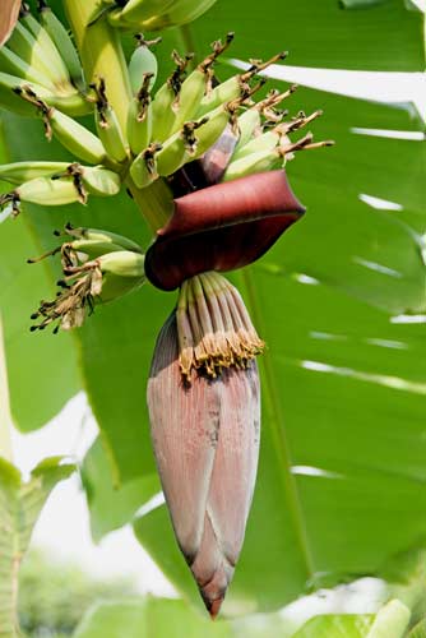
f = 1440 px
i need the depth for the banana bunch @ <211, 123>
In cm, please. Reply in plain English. About 108.6 centimeters from the camera.
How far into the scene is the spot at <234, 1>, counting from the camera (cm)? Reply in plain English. It's about 158.7 centimeters away.
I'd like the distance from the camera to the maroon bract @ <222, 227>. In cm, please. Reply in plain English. Estimated at 106.3 centimeters.
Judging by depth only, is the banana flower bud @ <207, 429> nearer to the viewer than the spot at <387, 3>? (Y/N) Y.
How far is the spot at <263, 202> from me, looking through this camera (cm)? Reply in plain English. It's 105.6 centimeters away.
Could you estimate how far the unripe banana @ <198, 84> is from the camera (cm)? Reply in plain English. About 109.9 centimeters.
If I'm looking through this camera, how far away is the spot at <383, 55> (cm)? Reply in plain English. 161.0 centimeters from the camera.
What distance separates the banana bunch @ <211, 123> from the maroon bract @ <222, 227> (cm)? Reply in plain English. Best guess: 8.4 centimeters.
